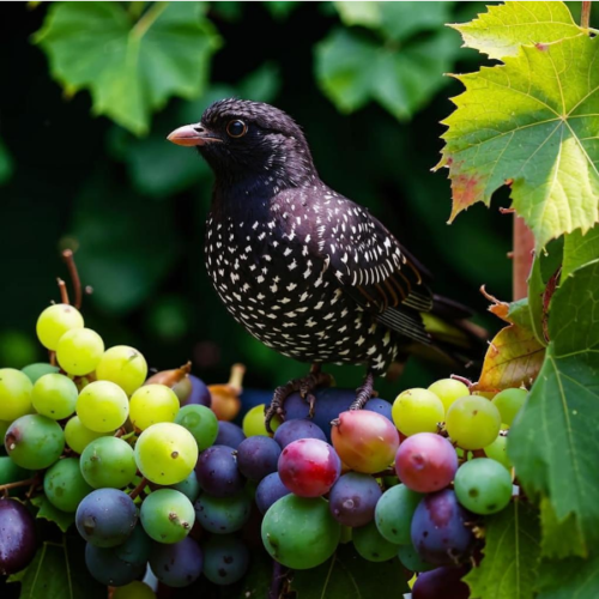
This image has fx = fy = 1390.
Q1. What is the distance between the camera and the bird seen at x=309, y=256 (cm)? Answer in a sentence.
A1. The bird seen at x=309, y=256 lies at roughly 50.1 cm from the camera.

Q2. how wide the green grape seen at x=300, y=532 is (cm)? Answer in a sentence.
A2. Width-wise, the green grape seen at x=300, y=532 comes in at 2.2 cm.

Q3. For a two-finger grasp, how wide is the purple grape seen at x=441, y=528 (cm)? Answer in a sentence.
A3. In reality, the purple grape seen at x=441, y=528 is 2.0 cm wide.

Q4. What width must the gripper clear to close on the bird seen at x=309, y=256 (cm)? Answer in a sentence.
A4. The physical width of the bird seen at x=309, y=256 comes out to 6.4 cm.

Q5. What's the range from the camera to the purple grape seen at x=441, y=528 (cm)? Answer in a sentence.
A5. The purple grape seen at x=441, y=528 has a depth from the camera of 36.8 cm.

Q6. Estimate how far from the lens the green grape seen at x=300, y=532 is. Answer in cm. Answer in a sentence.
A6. The green grape seen at x=300, y=532 is at a depth of 38.8 cm.

